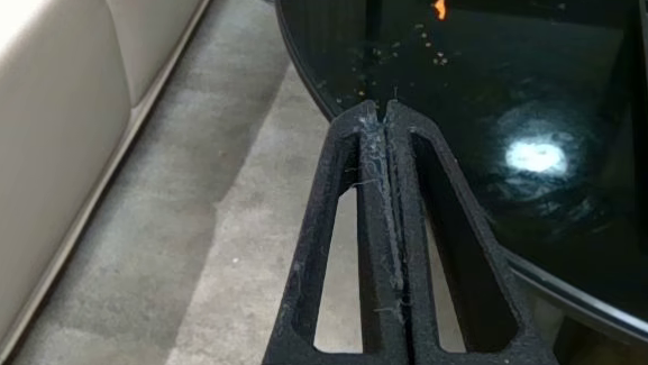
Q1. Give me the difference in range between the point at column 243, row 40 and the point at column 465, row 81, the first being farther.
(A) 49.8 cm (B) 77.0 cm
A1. (B)

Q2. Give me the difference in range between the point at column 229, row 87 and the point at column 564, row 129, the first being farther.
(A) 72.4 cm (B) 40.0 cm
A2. (A)

